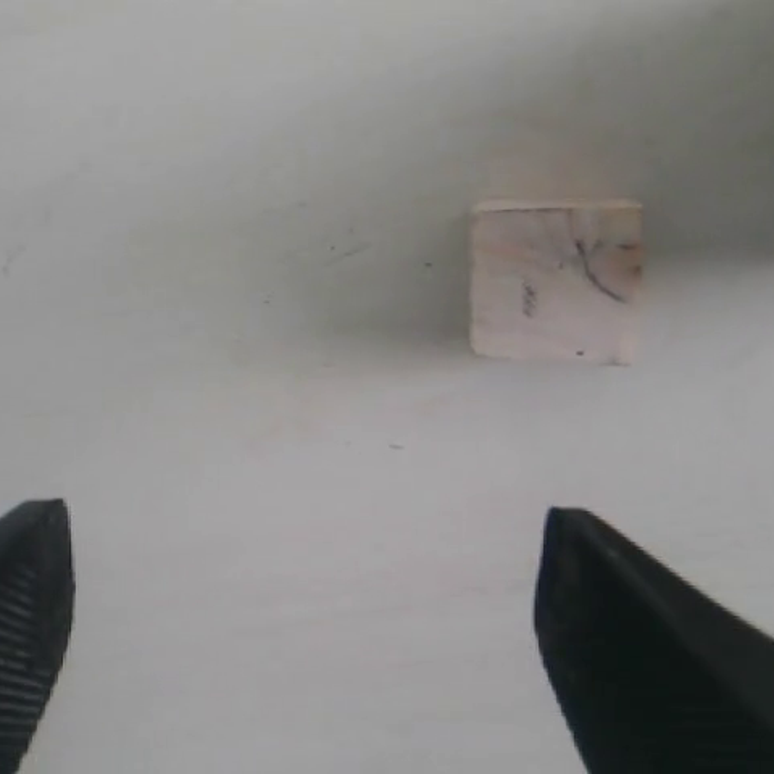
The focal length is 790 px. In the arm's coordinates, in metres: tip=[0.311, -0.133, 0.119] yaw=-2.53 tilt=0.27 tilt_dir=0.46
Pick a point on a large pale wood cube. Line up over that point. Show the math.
Large pale wood cube: at (557, 265)
Going straight down, the gripper lands at: (427, 319)
Error right in the image ≈ 0.036 m
Error up in the image ≈ 0.026 m
Image right, in the arm's axes = (cos(yaw), sin(yaw)) = (cos(-2.53), sin(-2.53)) = (-0.819, -0.574)
Image up, in the arm's axes = (-sin(yaw), cos(yaw)) = (0.574, -0.819)
Move = error right * image right + error up * image up = 0.036 * (-0.819, -0.574) + 0.026 * (0.574, -0.819) = (-0.015, -0.042) m
Target = tip + move = (0.311, -0.133) + (-0.015, -0.042) = (0.296, -0.175) m
Distance to move = sqrt((-0.015)^2 + (-0.042)^2) = 0.045 m
Lined up to begin with (within 0.02 m)? 0.045 >= 0.02, so no
